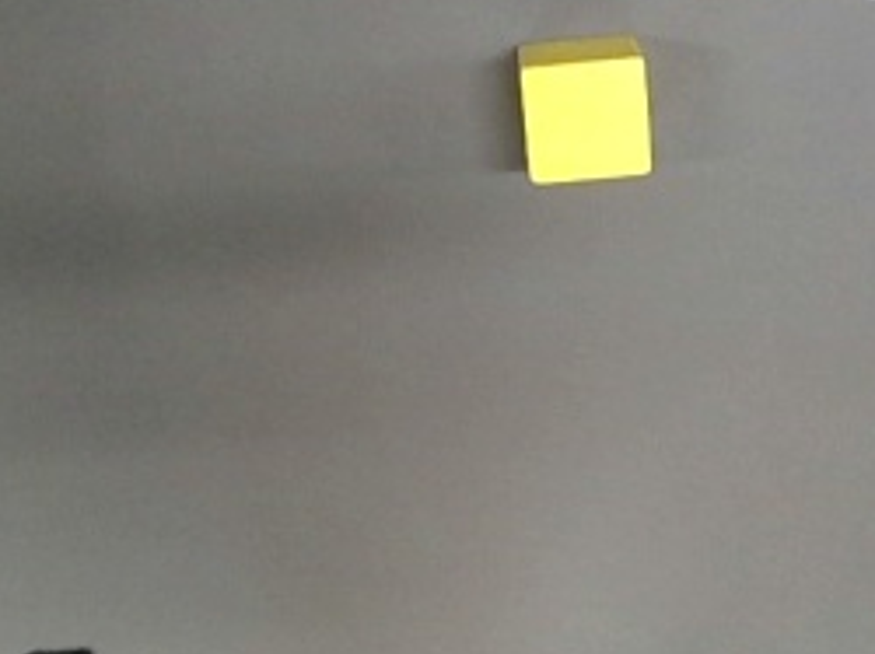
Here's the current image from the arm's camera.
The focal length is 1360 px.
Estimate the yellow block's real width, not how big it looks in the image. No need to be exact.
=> about 0.05 m
